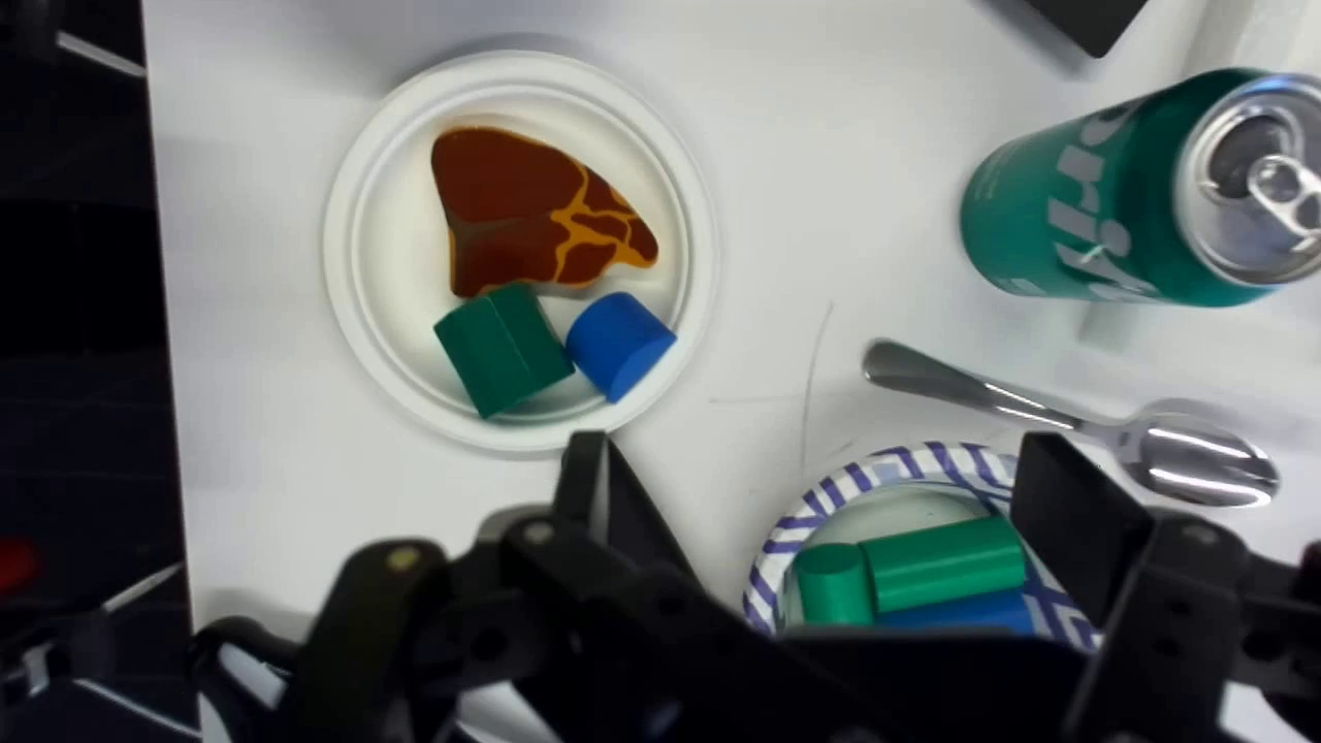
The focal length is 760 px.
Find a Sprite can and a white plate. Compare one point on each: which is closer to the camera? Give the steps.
Sprite can: pixel (1125, 195), depth ~ 21.6 cm
White plate: pixel (396, 258), depth ~ 29.6 cm
Compare the depths: 21.6 < 29.6
Closer: Sprite can
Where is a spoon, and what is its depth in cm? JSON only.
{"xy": [1188, 454], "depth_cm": 31.6}
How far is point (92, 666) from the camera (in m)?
0.231
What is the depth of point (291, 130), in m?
0.290
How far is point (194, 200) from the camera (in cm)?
29.2
